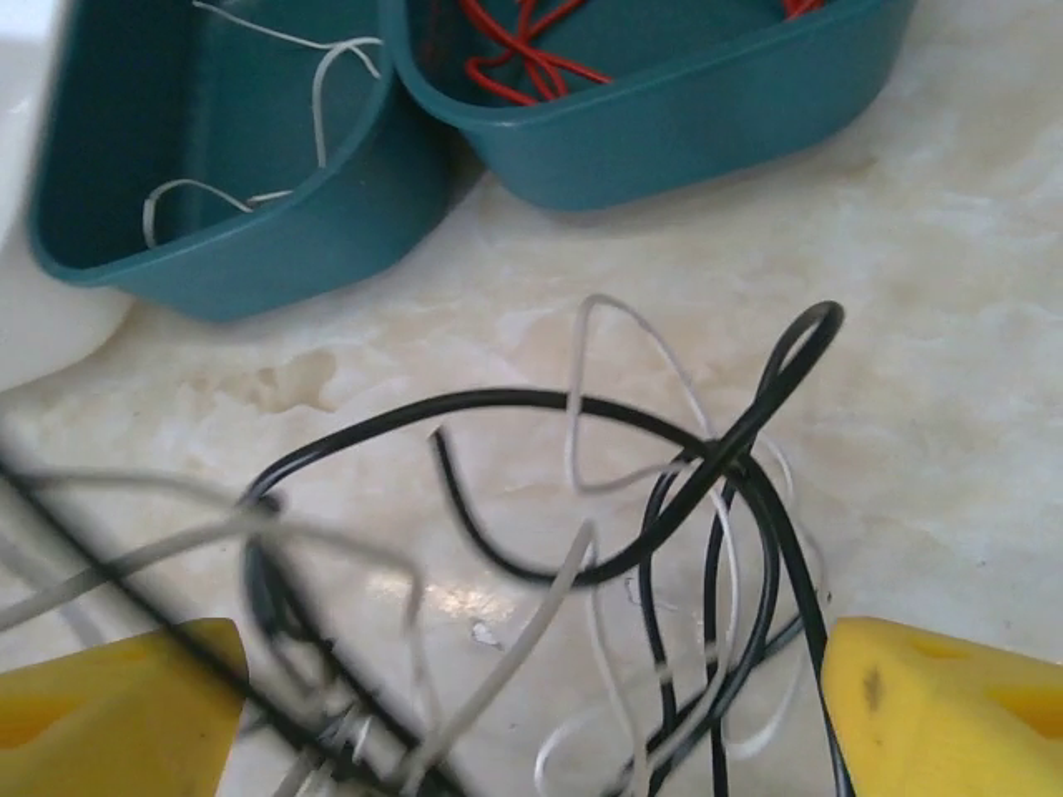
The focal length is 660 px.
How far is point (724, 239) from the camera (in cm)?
22.1
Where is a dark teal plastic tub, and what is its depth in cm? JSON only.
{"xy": [171, 92], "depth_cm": 33.0}
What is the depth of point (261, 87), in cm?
33.2
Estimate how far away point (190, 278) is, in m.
0.231
